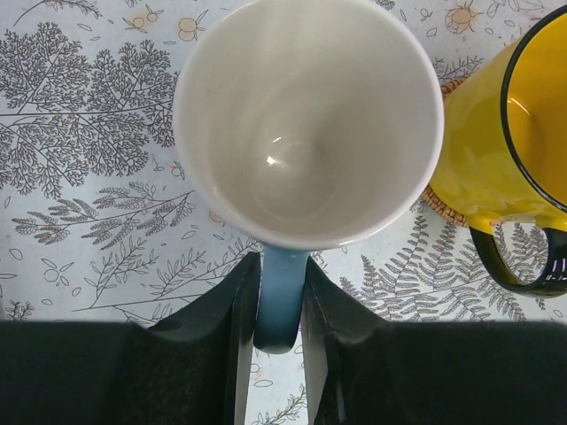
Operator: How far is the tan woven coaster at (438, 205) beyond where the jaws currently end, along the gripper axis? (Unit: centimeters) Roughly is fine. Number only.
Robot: 6
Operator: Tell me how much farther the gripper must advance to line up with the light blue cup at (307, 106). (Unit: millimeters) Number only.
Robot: 47
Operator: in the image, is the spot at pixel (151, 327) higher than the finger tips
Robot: no
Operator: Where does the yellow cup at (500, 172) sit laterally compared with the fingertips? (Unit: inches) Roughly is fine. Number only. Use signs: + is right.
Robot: +4
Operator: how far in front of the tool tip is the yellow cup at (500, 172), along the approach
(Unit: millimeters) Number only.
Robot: 22
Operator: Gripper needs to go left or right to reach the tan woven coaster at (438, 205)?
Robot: right
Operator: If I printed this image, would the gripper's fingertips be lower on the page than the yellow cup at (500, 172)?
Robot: yes
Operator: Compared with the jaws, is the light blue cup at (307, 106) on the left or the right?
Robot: right
